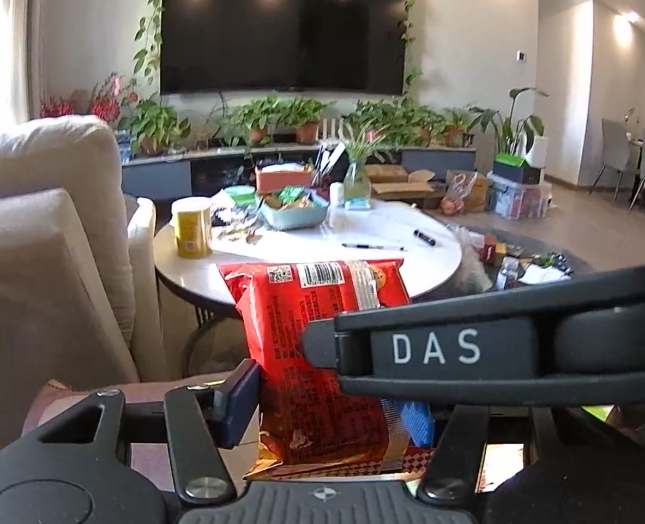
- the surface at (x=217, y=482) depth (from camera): 6 cm
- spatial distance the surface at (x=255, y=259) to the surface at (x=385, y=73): 219 cm
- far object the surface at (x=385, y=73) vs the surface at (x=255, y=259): the surface at (x=385, y=73)
